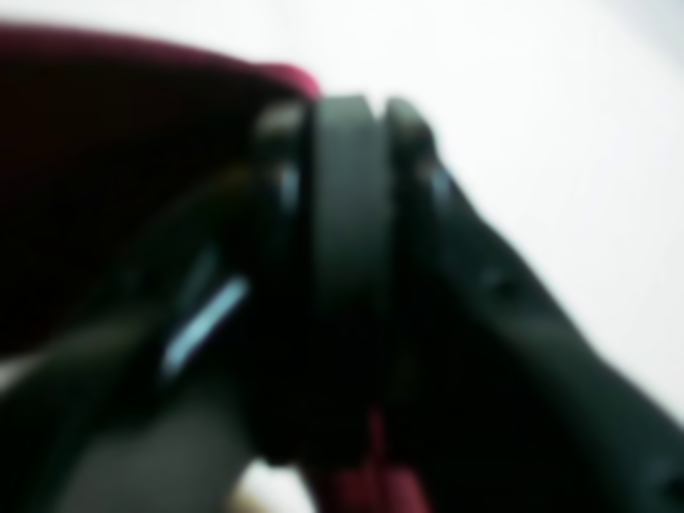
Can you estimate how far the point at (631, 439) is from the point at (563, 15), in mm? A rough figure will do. The distance is about 372 mm.
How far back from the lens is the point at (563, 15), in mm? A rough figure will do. About 407 mm.
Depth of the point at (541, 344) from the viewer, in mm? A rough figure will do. I'd estimate 78 mm.
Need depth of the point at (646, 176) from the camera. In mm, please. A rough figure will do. Depth: 393 mm.
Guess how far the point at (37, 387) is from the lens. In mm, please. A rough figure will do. 73 mm from the camera.
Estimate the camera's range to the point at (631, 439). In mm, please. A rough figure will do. That's 67 mm.
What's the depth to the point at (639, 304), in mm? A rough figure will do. The camera is 357 mm from the point at (639, 304).
